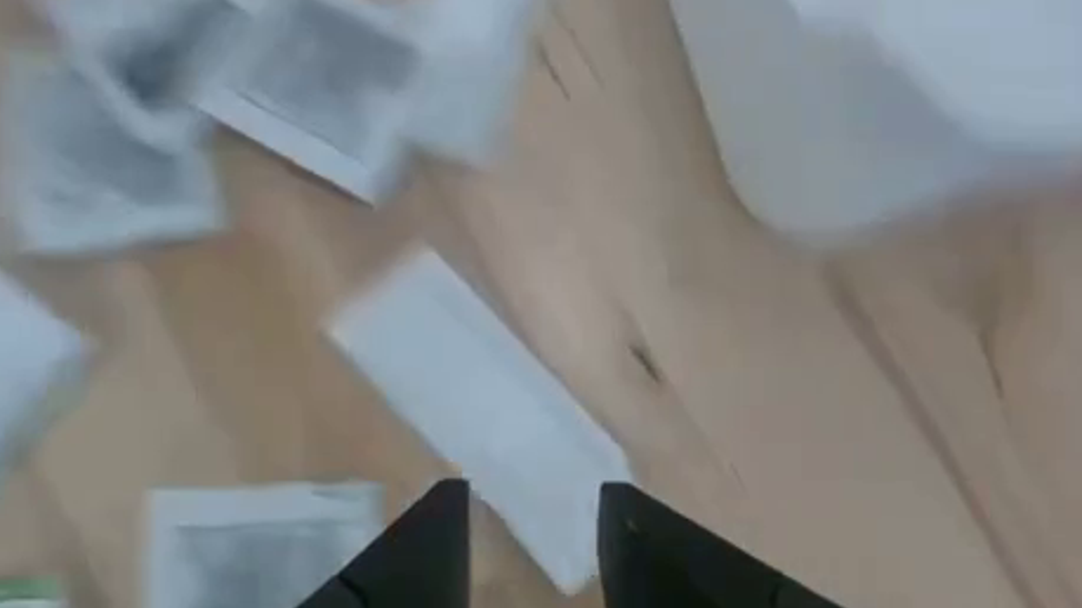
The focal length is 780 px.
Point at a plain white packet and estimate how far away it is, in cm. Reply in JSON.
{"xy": [474, 408], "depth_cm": 18.8}
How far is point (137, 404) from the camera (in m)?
0.185
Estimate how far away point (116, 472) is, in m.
0.182
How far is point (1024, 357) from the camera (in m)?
0.195
